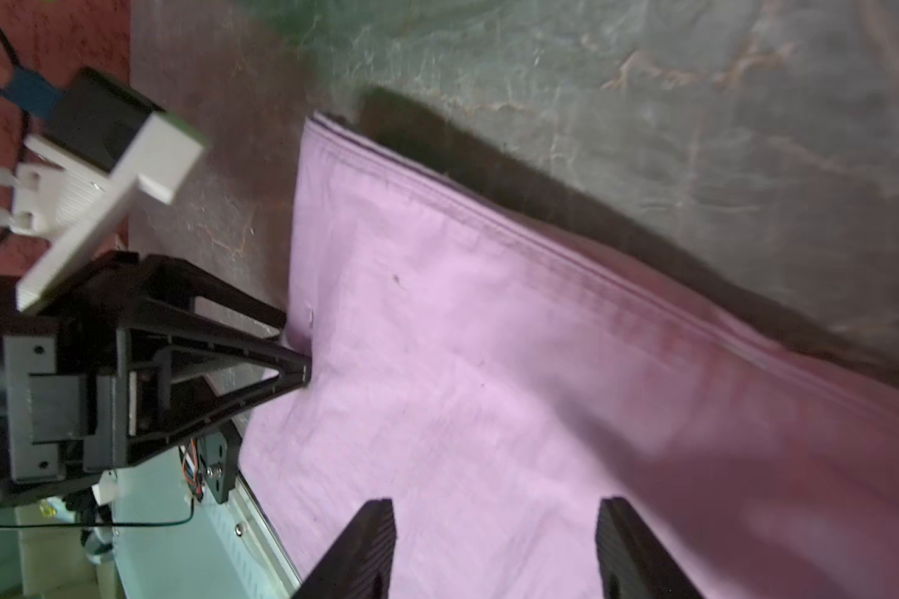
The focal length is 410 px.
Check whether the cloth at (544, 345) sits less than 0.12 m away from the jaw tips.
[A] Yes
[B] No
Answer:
A
